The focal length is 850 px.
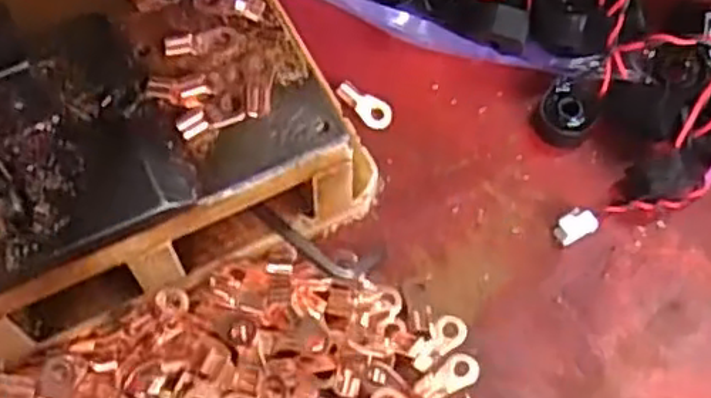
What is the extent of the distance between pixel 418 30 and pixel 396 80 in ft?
0.077

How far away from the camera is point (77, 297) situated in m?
0.308

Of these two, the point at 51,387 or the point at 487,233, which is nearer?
the point at 51,387

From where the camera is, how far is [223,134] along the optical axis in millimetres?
287

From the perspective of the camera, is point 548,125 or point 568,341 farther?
point 548,125

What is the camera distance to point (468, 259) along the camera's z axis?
334mm

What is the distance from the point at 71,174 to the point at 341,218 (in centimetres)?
11.2

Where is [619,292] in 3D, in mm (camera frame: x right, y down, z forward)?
(102, 36, 330)

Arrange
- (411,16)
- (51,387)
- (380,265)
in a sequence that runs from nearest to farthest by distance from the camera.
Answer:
1. (51,387)
2. (380,265)
3. (411,16)

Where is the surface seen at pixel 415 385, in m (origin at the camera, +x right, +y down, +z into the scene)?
(0.022, 0.067, 0.307)

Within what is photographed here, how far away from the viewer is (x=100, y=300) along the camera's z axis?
0.310 meters

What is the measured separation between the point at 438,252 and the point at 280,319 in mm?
67

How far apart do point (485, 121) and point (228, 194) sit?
132 millimetres

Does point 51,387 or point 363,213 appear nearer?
point 51,387

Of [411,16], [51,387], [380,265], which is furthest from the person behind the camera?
[411,16]

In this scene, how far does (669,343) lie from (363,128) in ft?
0.482

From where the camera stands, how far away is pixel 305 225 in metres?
0.327

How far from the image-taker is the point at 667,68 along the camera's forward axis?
346 millimetres

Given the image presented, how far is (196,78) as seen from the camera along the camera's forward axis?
29.4cm

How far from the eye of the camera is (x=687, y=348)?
1.055 feet

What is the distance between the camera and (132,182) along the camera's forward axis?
0.878ft

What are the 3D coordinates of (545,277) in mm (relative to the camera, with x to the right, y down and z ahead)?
(74, 31, 332)

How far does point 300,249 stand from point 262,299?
24mm
